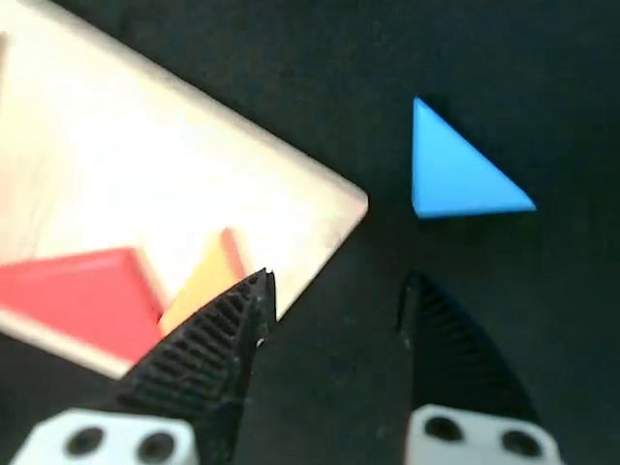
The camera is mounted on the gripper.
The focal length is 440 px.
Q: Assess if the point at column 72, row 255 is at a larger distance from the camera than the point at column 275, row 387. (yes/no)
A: no
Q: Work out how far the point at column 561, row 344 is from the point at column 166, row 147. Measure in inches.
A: 6.5
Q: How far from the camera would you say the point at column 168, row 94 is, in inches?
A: 5.1
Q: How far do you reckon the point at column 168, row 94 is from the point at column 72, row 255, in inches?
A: 2.7
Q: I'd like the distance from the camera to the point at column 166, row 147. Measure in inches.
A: 5.4
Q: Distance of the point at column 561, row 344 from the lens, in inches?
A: 6.9
